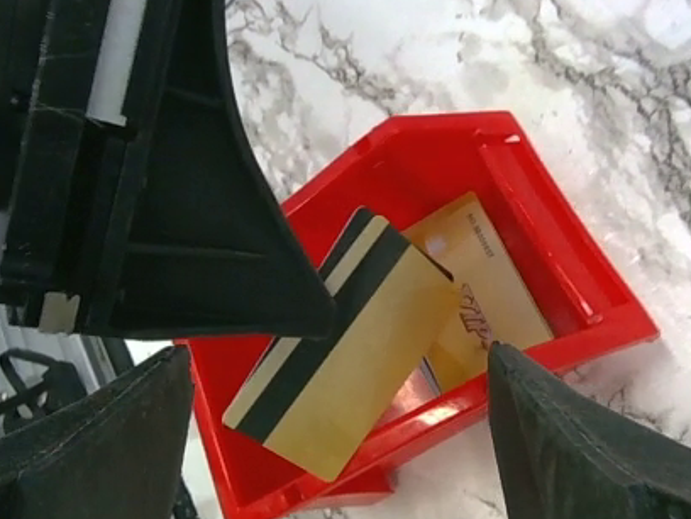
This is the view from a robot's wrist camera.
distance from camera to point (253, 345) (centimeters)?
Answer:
34.4 centimeters
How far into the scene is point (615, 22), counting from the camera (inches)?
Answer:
12.7 inches
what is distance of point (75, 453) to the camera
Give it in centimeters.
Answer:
9.0 centimeters
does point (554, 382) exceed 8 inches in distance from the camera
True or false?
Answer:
false
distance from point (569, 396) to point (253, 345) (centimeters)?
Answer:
25.2 centimeters
